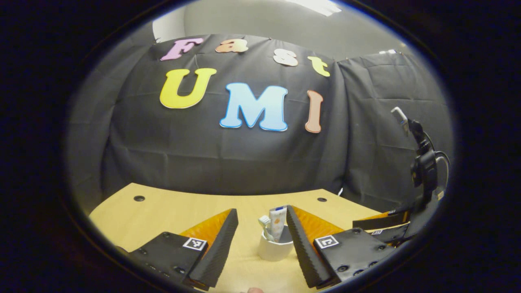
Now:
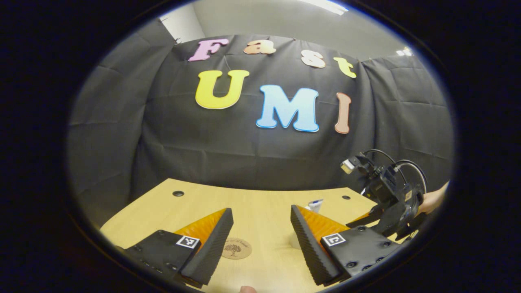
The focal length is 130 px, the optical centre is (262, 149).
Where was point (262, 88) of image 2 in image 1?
[228, 86]
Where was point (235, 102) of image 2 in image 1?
[199, 101]
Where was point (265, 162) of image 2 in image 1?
[229, 164]
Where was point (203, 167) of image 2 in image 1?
[165, 170]
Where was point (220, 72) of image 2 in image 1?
[188, 71]
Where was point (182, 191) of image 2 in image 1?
[143, 195]
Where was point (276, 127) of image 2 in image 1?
[240, 127]
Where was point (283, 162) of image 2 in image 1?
[249, 164]
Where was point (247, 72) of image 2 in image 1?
[214, 70]
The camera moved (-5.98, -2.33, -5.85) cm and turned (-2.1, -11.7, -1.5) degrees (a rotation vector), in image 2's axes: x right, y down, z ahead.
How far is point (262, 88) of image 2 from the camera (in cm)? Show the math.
Match in image 1: (228, 86)
Lens distortion: too large to triangulate
Depth ≈ 83.7 cm
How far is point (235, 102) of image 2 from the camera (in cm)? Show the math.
Match in image 1: (199, 101)
Lens distortion: too large to triangulate
Depth ≈ 81.3 cm
